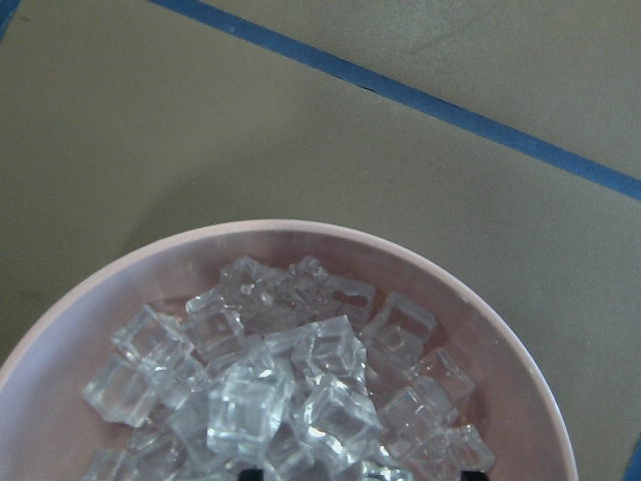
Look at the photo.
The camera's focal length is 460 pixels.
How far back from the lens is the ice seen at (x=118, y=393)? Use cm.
19.6 centimetres
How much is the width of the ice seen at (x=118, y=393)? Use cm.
2.7 centimetres
